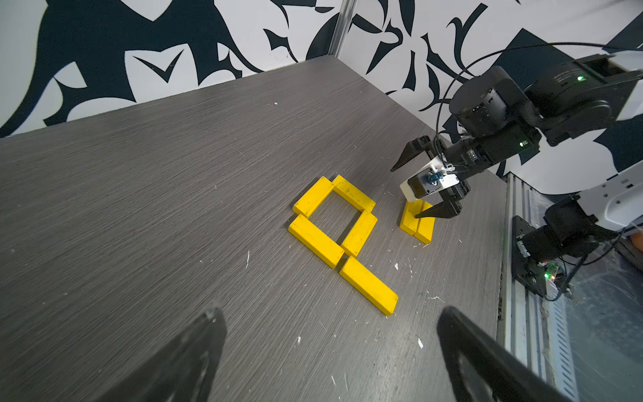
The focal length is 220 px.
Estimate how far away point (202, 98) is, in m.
0.463
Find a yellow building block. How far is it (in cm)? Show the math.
Location: (356, 274)
Opposite edges: (345, 264), (394, 307)
Size in the image = √((394 − 345)² + (307 − 264)²) = 65 px
Physical size ≈ 8.9 cm
Distance from the camera = focal length × physical size ÷ size in the image = 220 × 8.9 ÷ 65 = 30.1 cm
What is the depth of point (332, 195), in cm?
42.2
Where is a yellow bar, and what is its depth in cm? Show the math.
Location: (345, 189)
Opposite edges: (333, 180), (372, 210)
Size in the image = √((372 − 333)² + (210 − 180)²) = 49 px
Physical size ≈ 8.9 cm
Distance from the camera = focal length × physical size ÷ size in the image = 220 × 8.9 ÷ 49 = 40.0 cm
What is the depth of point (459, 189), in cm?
36.4
